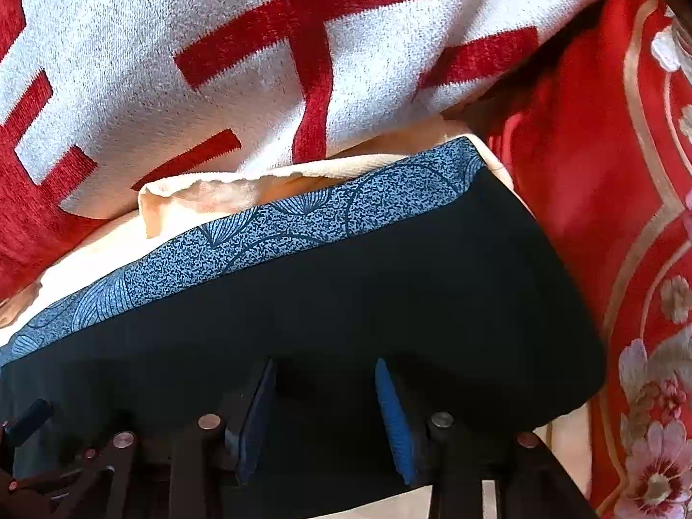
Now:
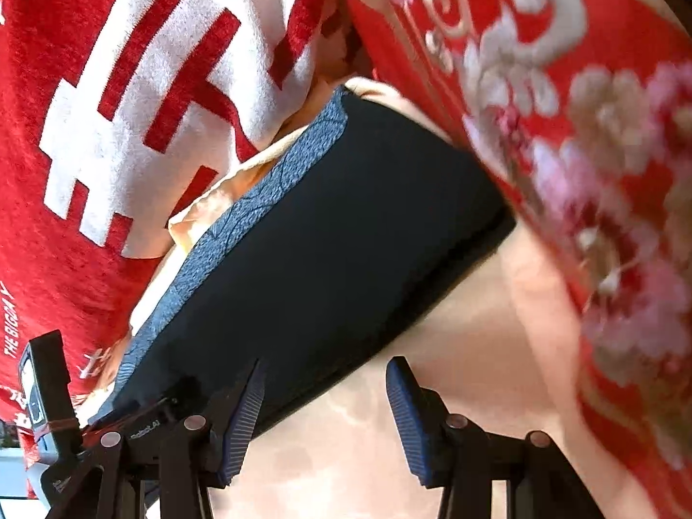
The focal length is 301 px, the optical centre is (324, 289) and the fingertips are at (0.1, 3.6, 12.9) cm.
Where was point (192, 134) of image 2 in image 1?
[249, 84]
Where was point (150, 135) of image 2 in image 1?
[192, 52]
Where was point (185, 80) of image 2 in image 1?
[300, 5]
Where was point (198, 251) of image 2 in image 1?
[179, 251]
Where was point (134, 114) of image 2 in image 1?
[192, 7]
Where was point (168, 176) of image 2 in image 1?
[176, 123]
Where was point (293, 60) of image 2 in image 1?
[446, 80]
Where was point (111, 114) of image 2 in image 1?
out of view
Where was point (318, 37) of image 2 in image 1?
[493, 80]
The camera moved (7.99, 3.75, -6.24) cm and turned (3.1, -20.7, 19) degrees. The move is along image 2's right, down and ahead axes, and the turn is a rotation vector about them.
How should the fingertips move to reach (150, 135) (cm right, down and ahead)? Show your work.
Same point in image 1: (192, 52)
Lens distortion: too large to triangulate
Estimated depth ≈ 17.4 cm
Right of the camera ≈ -12.9 cm
Down from the camera ≈ -11.4 cm
From the fingertips = (right, down, depth) - fingertips = (-12.9, -11.4, 17.4) - (0.1, 3.6, 12.9) = (-13.0, -15.0, 4.5) cm
Between the fingers? no
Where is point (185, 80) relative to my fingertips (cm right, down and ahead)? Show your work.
Same point in image 1: (300, 5)
Lens distortion: too large to triangulate
Estimated depth ≈ 15.3 cm
Right of the camera ≈ -9.6 cm
Down from the camera ≈ -14.4 cm
From the fingertips = (right, down, depth) - fingertips = (-9.6, -14.4, 15.3) - (0.1, 3.6, 12.9) = (-9.7, -18.0, 2.4) cm
Between the fingers? no
